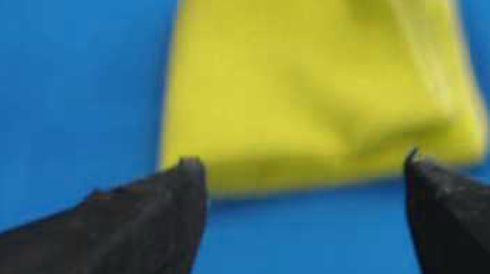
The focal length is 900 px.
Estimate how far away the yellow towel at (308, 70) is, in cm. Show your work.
True size ≈ 15.2 cm
Opposite edges: (165, 82), (469, 58)
Size in the image = √((469 − 165)² + (82 − 58)²) = 305 px
Distance from the camera = focal length × true size / size in the image = 900 × 15.2 / 305 = 44.9 cm
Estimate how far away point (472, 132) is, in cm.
41.4
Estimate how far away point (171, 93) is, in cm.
44.9
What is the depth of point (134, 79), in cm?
47.5
